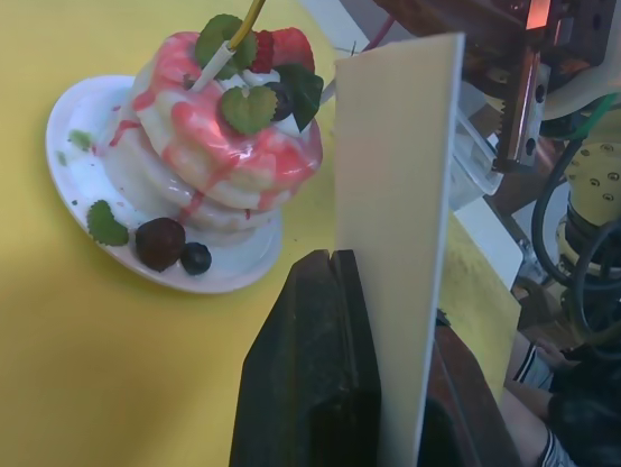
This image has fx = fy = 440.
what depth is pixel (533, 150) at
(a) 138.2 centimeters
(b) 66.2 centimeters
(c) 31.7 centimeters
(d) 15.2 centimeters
d
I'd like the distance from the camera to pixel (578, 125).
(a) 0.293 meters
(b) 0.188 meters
b
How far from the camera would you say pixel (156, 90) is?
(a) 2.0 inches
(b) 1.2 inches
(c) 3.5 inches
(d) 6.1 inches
d
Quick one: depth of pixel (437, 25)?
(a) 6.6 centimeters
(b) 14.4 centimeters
b
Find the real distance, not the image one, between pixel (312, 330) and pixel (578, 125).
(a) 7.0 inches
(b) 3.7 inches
a
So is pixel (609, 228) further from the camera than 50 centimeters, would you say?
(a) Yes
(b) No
b
